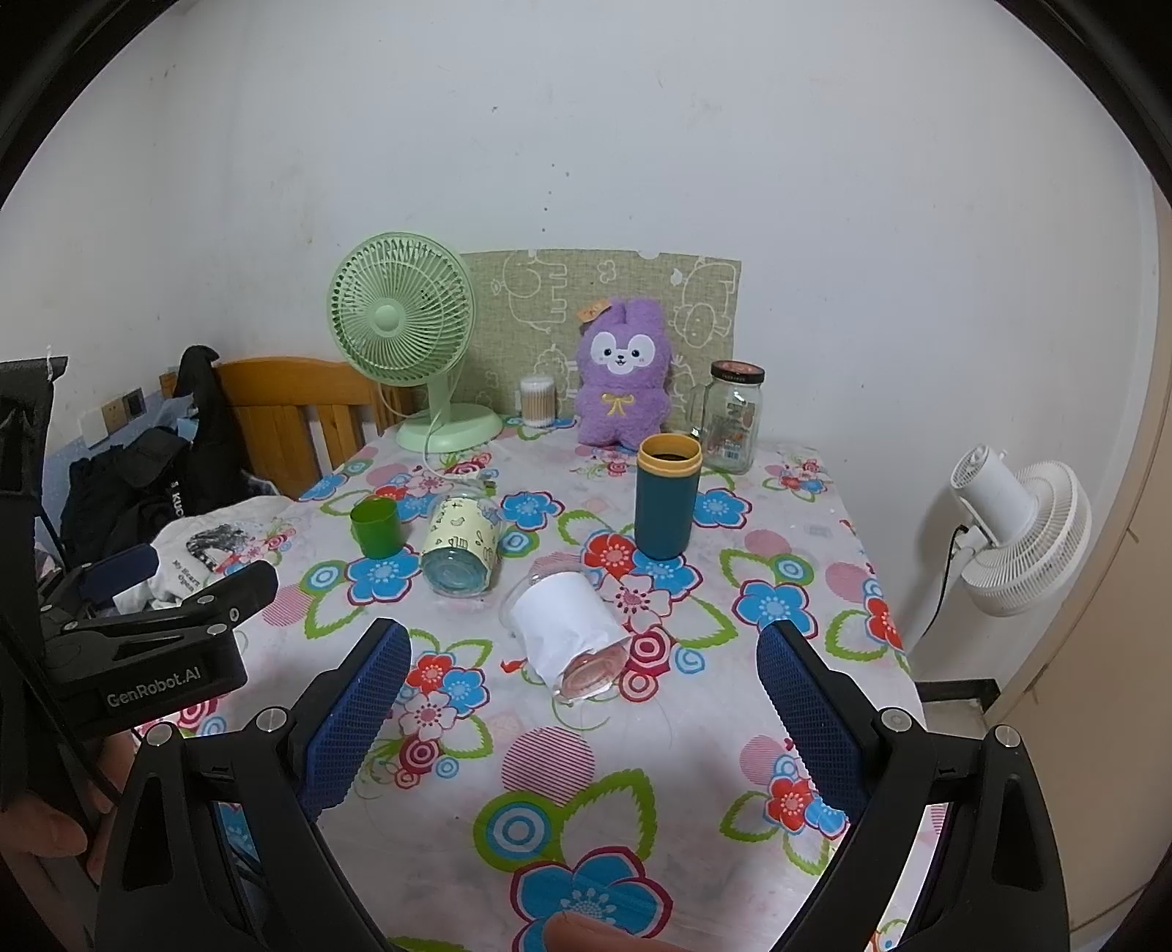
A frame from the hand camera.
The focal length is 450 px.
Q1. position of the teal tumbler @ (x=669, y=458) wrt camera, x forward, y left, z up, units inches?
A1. (16.5, -3.2, 1.5)

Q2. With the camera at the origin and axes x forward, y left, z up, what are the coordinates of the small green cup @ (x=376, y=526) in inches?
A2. (16.3, 8.1, -1.1)

